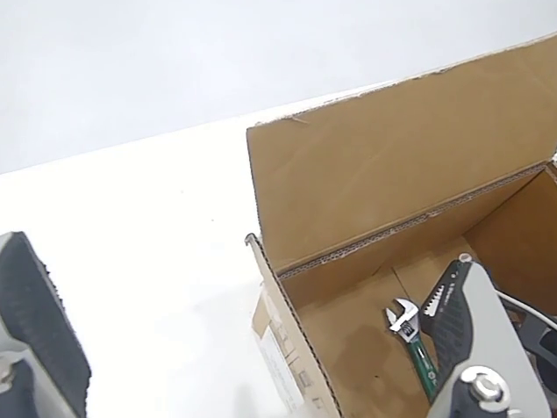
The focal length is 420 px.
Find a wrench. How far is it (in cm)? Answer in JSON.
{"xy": [404, 324], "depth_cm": 46.9}
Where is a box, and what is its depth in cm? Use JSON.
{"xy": [374, 189], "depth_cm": 31.5}
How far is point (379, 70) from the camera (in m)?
1.497
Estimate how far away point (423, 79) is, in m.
0.274
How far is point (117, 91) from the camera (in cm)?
134.0
